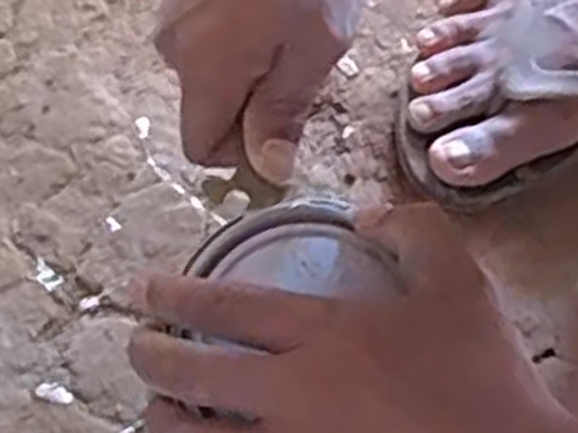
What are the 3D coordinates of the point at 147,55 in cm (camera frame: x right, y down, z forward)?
(-8.0, -9.0, 53.9)

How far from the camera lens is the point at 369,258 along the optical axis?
0.367m

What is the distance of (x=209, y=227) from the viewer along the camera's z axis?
49.3 centimetres

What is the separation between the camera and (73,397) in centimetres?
47.3

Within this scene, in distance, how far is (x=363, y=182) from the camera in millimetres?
519

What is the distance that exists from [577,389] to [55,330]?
263 millimetres

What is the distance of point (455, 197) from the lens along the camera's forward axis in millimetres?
507

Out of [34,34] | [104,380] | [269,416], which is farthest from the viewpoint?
[34,34]

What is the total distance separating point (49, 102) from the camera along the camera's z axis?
51.6cm

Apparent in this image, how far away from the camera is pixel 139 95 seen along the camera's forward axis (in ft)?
1.728

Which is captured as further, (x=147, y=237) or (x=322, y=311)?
(x=147, y=237)

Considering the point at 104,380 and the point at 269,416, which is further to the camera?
the point at 104,380

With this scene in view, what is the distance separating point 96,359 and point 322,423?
19.5 cm

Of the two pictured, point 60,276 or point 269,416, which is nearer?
point 269,416

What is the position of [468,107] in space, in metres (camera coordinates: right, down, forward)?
(0.093, -0.057, 0.509)

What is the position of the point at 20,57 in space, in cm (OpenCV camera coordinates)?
(-14.8, -8.8, 52.6)

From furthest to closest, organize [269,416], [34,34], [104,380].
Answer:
[34,34] > [104,380] > [269,416]

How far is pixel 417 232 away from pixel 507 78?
0.620ft

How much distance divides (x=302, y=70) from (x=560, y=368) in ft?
0.737

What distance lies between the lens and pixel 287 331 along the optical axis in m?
0.323

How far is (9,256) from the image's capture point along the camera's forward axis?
49.0 cm

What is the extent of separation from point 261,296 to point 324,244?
0.046 meters

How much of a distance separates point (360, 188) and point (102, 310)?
15.0 cm
